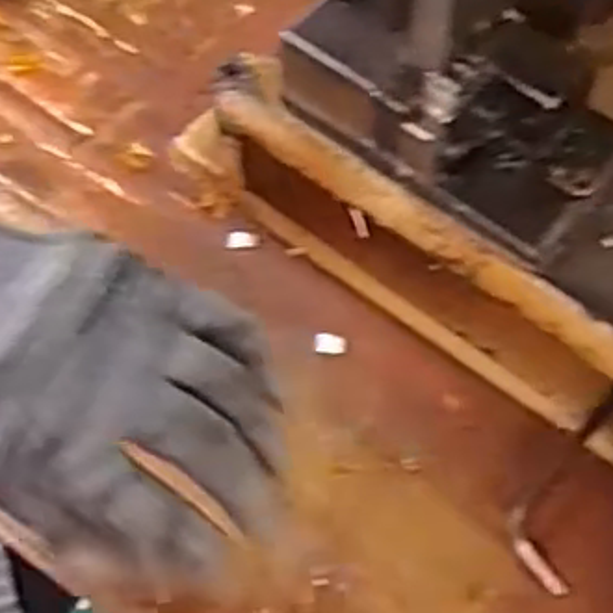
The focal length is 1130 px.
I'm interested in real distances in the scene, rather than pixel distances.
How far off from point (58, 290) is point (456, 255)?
18.5 cm

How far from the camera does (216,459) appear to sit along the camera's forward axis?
337 millimetres

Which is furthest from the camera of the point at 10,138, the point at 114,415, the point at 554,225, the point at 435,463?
the point at 10,138

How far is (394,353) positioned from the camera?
513 mm

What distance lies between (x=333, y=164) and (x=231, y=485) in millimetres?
183

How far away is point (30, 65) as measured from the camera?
612mm

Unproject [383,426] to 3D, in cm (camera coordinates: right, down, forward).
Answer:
(3.4, 5.2, 49.1)

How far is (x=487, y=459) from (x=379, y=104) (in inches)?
6.21

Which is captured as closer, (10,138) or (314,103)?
(314,103)

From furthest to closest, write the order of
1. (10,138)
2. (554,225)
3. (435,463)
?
(10,138) > (435,463) > (554,225)

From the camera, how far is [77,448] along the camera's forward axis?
31.8 centimetres

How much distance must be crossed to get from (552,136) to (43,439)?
9.73 inches

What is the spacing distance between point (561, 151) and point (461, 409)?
120 mm

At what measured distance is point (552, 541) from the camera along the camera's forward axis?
18.02 inches

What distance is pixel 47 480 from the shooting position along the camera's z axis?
1.067ft

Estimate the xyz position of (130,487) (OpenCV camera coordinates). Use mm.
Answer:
(-49, 50, 319)

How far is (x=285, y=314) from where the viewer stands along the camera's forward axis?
0.525 m

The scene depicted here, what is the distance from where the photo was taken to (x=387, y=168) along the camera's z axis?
0.459 meters

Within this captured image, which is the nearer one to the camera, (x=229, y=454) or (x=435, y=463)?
(x=229, y=454)

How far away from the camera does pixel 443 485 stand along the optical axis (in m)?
0.478

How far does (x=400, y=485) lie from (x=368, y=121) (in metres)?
0.153

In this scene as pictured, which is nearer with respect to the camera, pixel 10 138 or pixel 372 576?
pixel 372 576

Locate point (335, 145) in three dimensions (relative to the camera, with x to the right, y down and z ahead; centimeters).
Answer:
(1.2, -6.7, 47.3)
